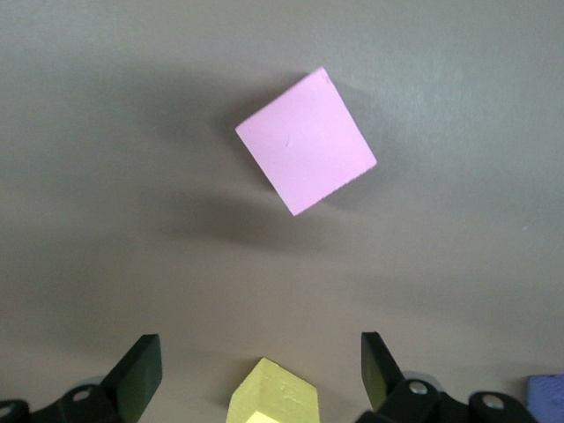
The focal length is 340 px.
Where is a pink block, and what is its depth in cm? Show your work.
Location: (304, 140)
Edge pixels: (278, 97), (339, 188)
Span in the image = sqrt((339 - 278)^2 + (188 - 97)^2) = 110 px
True span: about 6.2 cm
Depth = focal length * true span / span in the image = 340 * 6.2 / 110 = 19.2 cm
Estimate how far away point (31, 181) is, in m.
0.27
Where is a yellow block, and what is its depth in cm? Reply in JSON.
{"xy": [270, 396], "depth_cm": 28.3}
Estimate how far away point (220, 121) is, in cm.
24.9
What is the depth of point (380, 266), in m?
0.28
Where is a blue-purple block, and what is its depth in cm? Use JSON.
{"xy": [545, 396], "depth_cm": 29.0}
